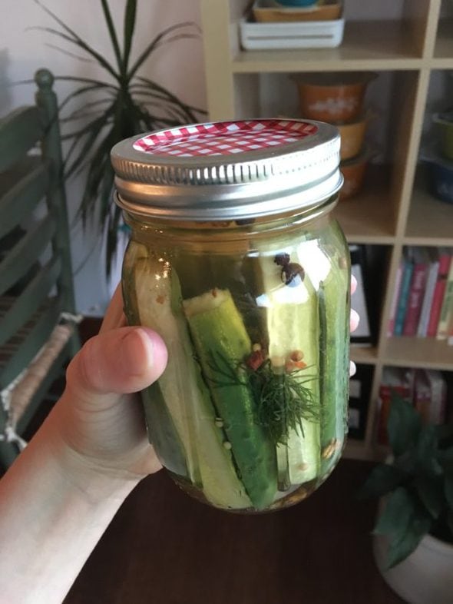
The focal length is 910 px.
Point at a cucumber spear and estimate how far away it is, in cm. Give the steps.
Pixel: (294, 364)
Endpoints: (285, 253), (303, 482)
Apparent size = √((303 − 285)² + (482 − 253)²) = 230 px
Physical size ≈ 7.9 cm
Depth = focal length × physical size ÷ apparent size = 910 × 7.9 ÷ 230 = 31.3 cm
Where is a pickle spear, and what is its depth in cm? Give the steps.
Pixel: (187, 388)
Endpoints: (146, 259), (224, 506)
Apparent size = √((224 − 146)² + (506 − 259)²) = 259 px
Physical size ≈ 9.2 cm
Depth = focal length × physical size ÷ apparent size = 910 × 9.2 ÷ 259 = 32.3 cm
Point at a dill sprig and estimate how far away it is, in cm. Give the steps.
Pixel: (270, 394)
Endpoints: (211, 357), (315, 421)
Apparent size = √((315 − 211)² + (421 − 357)²) = 122 px
Physical size ≈ 4.3 cm
Depth = focal length × physical size ÷ apparent size = 910 × 4.3 ÷ 122 = 32.1 cm
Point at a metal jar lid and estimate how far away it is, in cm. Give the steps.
Pixel: (229, 170)
Endpoints: (116, 179), (337, 160)
Apparent size = √((337 − 116)² + (179 − 160)²) = 222 px
Physical size ≈ 7.3 cm
Depth = focal length × physical size ÷ apparent size = 910 × 7.3 ÷ 222 = 29.9 cm
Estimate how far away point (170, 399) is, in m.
0.329
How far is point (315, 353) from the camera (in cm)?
32.4
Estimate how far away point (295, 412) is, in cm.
32.1
